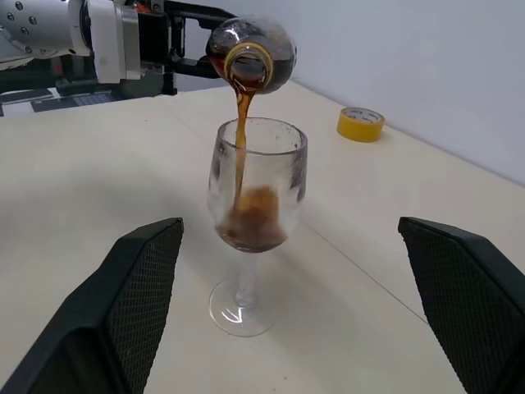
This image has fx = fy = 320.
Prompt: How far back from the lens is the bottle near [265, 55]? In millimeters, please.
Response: 198mm

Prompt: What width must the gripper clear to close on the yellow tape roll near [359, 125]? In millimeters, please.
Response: 83mm

